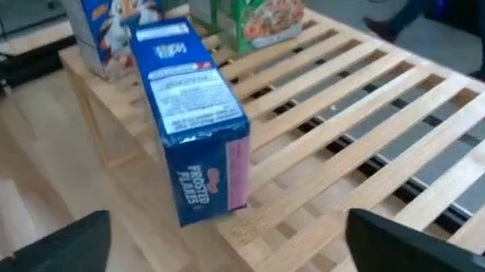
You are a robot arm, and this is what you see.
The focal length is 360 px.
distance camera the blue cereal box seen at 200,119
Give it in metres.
About 0.166 m.
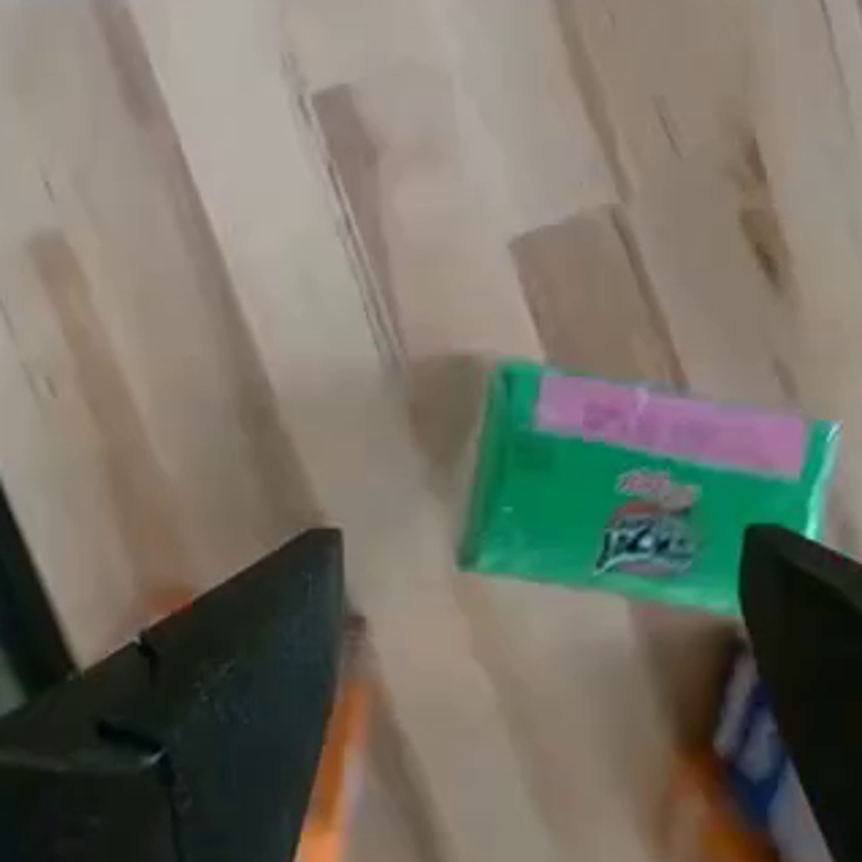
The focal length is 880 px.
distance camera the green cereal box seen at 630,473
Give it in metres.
About 0.173 m.
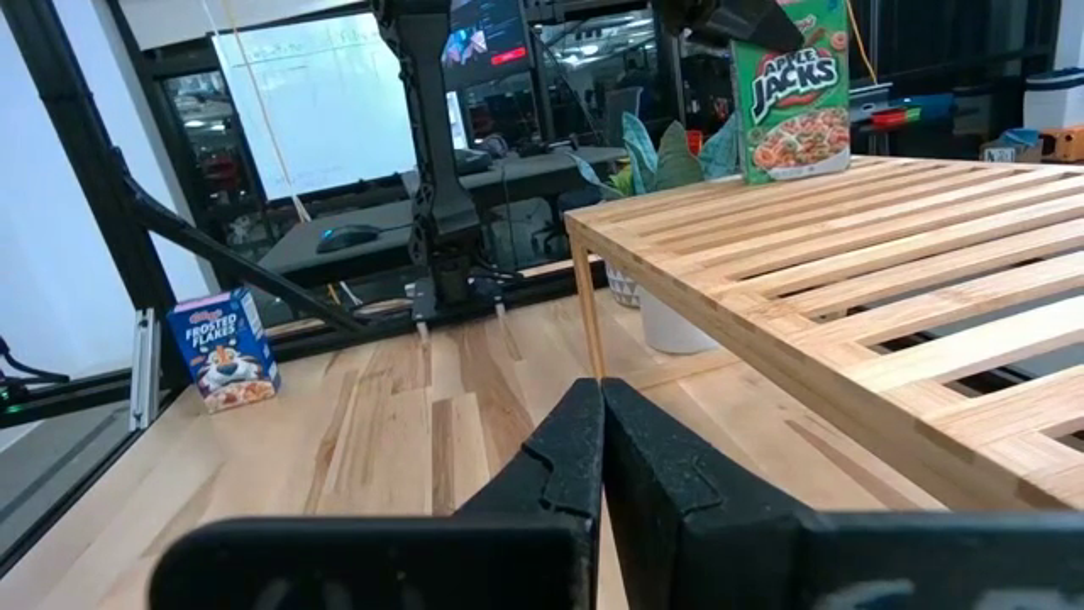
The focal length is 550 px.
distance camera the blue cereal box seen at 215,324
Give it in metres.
About 0.585 m.
